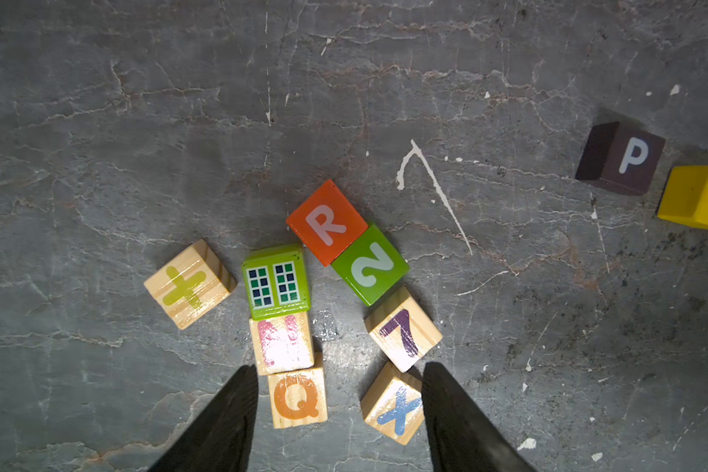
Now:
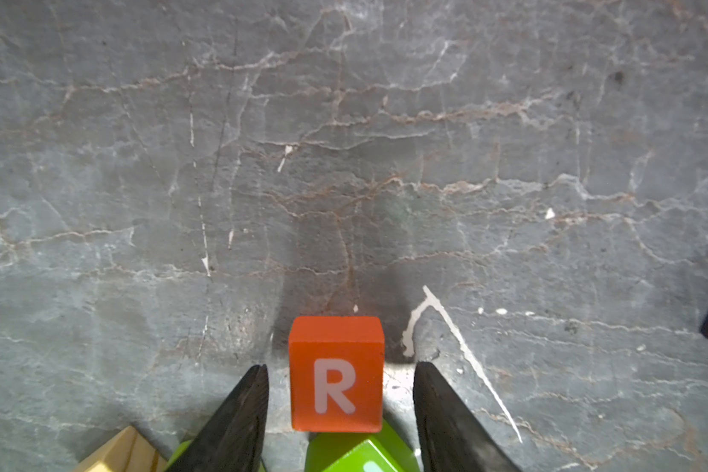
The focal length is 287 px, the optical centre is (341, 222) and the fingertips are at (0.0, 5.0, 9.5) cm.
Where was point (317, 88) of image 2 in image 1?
[348, 2]
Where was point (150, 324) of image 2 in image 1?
[225, 160]
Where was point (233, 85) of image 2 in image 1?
out of view
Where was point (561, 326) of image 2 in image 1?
[495, 171]
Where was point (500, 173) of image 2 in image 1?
[457, 66]
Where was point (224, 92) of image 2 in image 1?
out of view
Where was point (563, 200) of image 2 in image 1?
[494, 86]
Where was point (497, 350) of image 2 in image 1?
[456, 187]
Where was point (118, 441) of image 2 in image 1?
[195, 245]
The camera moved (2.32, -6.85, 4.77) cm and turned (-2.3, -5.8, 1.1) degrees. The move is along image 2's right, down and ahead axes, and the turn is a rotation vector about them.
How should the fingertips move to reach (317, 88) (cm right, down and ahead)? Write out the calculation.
Same point in image 1: (348, 2)
Lens distortion: small, but non-square pixels can throw off triangulation
Depth by eye ≈ 8.9 cm
Right of the camera ≈ -0.7 cm
Down from the camera ≈ -3.9 cm
Offset = (right, down, depth) - fingertips = (-0.7, -3.9, 8.9) - (0.0, 5.0, 9.5) = (-0.7, -8.9, -0.6) cm
Would the fingertips close on that exact spot? no
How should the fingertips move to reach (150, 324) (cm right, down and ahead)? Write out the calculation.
Same point in image 1: (225, 160)
Lens distortion: small
With the camera's turn undone = (225, 160) rotated by (2.3, 5.8, -1.1) degrees = (255, 152)
Disparity in y = 152 - 324 = -172 px
Pixels from centre = 152 - 222 = -70 px
Depth = (focal length · move down - pixels from centre · move ahead) / disparity = (287 · (-6.85) - (-70) · 4.77) / (-172) = (-1965.95 - (-333.9)) / (-172) = -1632.05 / (-172) = 9.5 cm
Right of the camera ≈ -6.3 cm
Down from the camera ≈ 3.2 cm
Offset = (right, down, depth) - fingertips = (-6.3, 3.2, 9.5) - (0.0, 5.0, 9.5) = (-6.3, -1.8, 0.0) cm
Would the fingertips close on that exact spot? no
